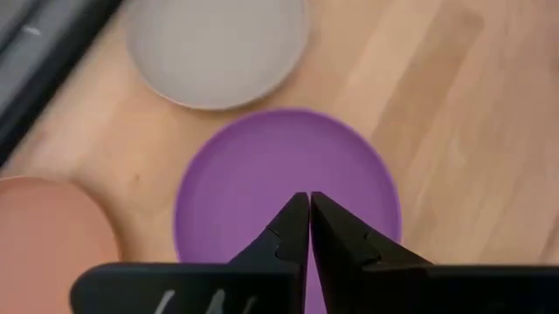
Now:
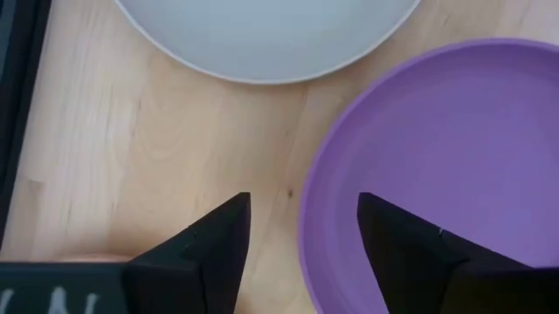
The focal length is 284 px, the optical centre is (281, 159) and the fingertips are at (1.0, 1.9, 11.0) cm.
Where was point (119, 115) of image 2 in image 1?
[105, 109]
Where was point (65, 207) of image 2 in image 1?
[54, 152]
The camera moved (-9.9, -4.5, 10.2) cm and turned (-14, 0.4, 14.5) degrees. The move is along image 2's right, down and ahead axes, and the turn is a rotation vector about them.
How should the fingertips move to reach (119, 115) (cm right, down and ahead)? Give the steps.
Same point in image 1: (105, 109)
Lens distortion: too large to triangulate
Estimated depth ≈ 16.0 cm
Right of the camera ≈ -9.3 cm
Down from the camera ≈ -2.5 cm
From the fingertips = (right, down, depth) − fingertips = (-9.3, -2.5, 16.0) − (1.0, 1.9, 11.0) = (-10.3, -4.4, 5.0) cm
Between the fingers? no
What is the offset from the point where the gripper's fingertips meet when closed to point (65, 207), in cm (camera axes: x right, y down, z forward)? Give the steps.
Same point in image 1: (54, 152)
Lens distortion: small
With the camera's turn undone = (54, 152) rotated by (14, -0.4, -14.5) degrees = (45, 141)
Parallax in y = 141 − 207 = -66 px
Pixels from centre = 141 − 159 = -18 px
Depth = (focal length × move down − pixels from centre × move ahead) / parallax = (284 × (-4.5) − (-18) × 10.2) / (-66) = (-1278 − (-183.6)) / (-66) = -1094.4 / (-66) = 16.6 cm
Right of the camera ≈ -12.8 cm
Down from the camera ≈ 2.8 cm
From the fingertips = (right, down, depth) − fingertips = (-12.8, 2.8, 16.6) − (1.0, 1.9, 11.0) = (-13.8, 0.9, 5.6) cm
Between the fingers? no
